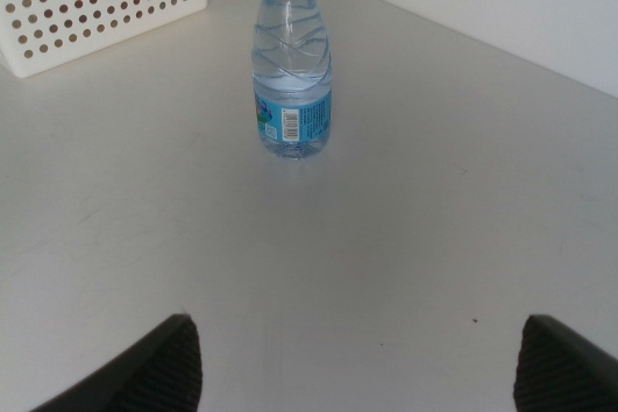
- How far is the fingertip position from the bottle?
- The distance from the fingertips to the bottle is 0.321 meters.
